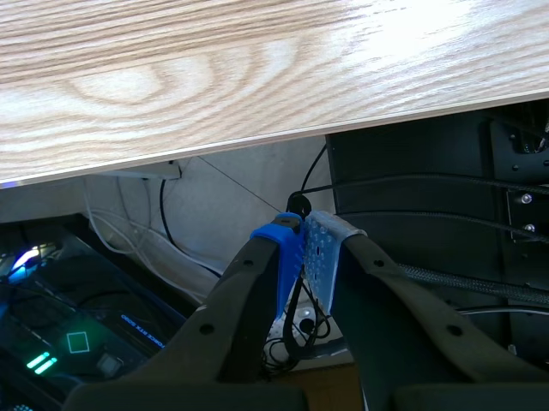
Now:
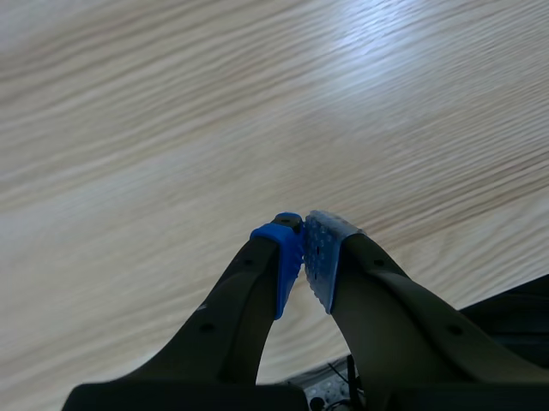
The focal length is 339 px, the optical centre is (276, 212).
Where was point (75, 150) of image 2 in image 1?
out of view
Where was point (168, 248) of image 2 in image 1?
out of view
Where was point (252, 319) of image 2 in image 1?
on the gripper
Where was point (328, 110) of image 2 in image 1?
out of view
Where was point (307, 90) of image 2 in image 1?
out of view
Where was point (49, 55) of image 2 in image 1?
out of view
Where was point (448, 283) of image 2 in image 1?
[351, 86]
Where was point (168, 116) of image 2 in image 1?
out of view
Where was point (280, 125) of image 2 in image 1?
out of view
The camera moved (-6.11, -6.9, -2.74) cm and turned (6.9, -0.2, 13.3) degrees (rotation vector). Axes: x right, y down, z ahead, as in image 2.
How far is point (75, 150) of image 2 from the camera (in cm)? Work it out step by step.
Same point in image 1: out of view, so can't triangulate
Depth by eye ≈ 16.5 cm
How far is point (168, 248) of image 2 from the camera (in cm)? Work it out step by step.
Same point in image 1: out of view, so can't triangulate
Depth by eye ≈ 16.2 cm
